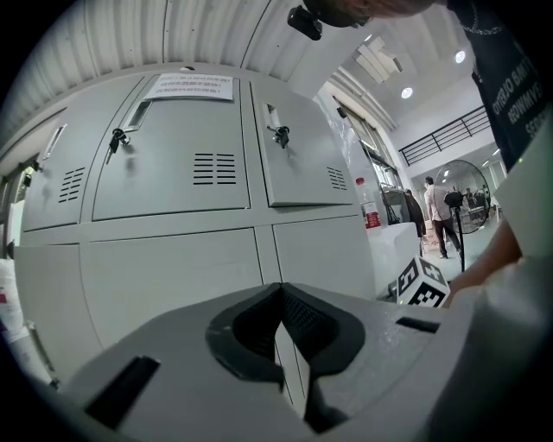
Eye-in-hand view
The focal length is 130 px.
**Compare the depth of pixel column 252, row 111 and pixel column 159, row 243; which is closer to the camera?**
Pixel column 159, row 243 is the nearer one.

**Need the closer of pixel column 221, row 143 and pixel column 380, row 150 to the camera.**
Pretty sure it's pixel column 221, row 143.

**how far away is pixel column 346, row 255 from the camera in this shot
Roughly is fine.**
The depth is 28 cm.

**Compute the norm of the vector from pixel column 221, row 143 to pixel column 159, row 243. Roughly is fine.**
My estimate is 19 cm.

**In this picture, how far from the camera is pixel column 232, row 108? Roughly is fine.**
Pixel column 232, row 108 sits about 23 cm away.

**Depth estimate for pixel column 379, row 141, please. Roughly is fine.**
328 cm from the camera.

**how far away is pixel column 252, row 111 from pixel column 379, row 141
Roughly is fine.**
The distance is about 516 cm.

